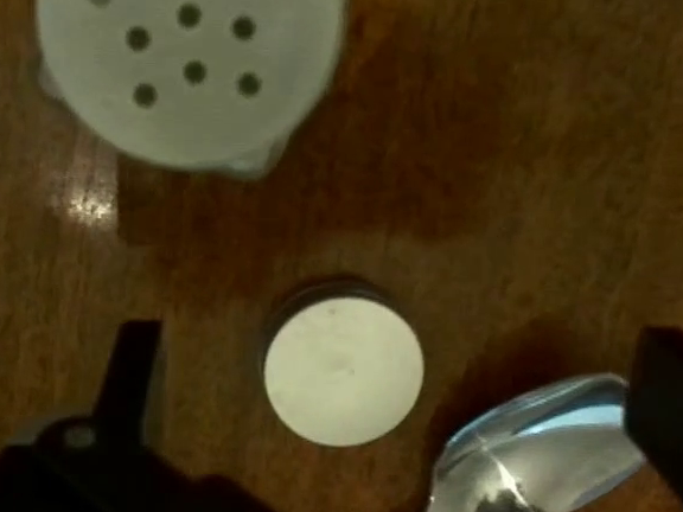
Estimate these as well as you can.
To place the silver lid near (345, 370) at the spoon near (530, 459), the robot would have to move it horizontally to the right in the image.
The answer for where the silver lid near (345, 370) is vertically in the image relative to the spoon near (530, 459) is up.
